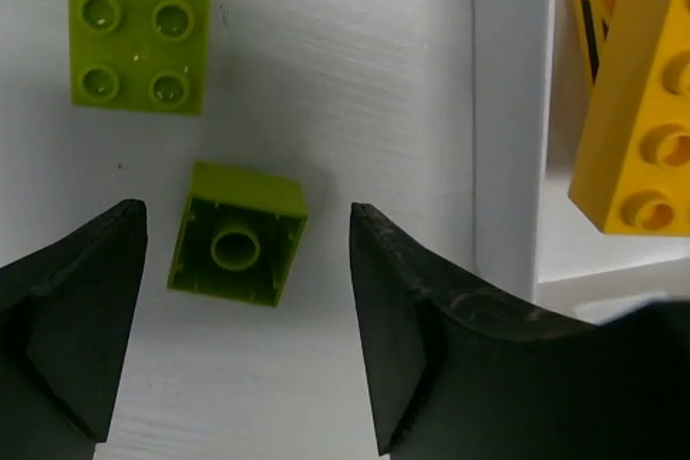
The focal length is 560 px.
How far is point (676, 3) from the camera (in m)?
0.107
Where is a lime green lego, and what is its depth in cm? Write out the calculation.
Position in the image: (138, 19)
Edge pixels: (70, 33), (206, 43)
Apparent size = √((206 − 70)² + (43 − 33)²) = 136 px
Real size ≈ 3.1 cm
Depth = focal length × real size ÷ apparent size = 560 × 3.1 ÷ 136 = 12.8 cm
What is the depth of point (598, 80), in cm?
13.1
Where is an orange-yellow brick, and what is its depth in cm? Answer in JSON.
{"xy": [653, 160], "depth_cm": 11.8}
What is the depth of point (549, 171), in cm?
16.8
